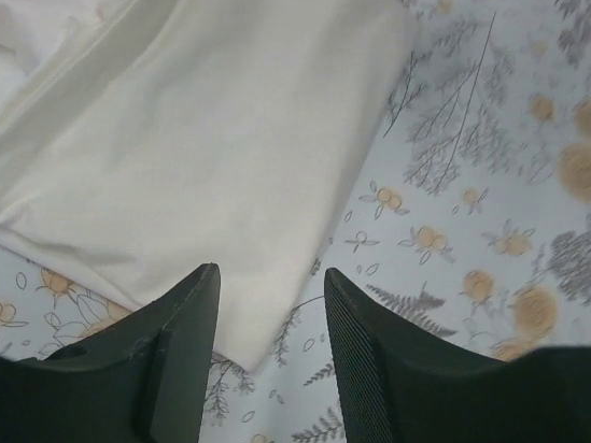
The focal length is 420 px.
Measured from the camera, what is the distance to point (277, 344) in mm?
242

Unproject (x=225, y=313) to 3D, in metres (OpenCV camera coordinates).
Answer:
(-0.040, 0.052, 0.239)

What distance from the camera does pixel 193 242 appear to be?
247mm

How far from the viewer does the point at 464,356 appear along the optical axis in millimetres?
79

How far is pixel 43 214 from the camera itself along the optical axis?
23.3 cm

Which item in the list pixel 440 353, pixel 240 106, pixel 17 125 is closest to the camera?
pixel 440 353

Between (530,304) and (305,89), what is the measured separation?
0.199 metres

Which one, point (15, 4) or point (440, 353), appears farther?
point (15, 4)

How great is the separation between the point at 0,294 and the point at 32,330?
2.8 centimetres

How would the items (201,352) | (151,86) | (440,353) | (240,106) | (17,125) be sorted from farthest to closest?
(240,106), (151,86), (17,125), (201,352), (440,353)

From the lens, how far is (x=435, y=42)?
0.997 feet

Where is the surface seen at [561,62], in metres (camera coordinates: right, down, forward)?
(0.194, -0.116, 0.316)

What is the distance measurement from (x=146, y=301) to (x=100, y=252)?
0.130 feet

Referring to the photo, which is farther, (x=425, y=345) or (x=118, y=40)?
(x=118, y=40)

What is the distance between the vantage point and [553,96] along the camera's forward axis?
1.013ft

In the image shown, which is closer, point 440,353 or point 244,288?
point 440,353

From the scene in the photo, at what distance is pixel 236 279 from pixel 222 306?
1.8 centimetres

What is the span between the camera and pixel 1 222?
0.229 m

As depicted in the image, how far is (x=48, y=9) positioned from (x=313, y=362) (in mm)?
259

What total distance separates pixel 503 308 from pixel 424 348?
0.218 m

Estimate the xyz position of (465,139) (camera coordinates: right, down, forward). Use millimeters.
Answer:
(114, -55, 290)

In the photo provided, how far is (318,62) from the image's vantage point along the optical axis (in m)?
0.286

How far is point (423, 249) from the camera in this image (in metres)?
0.268
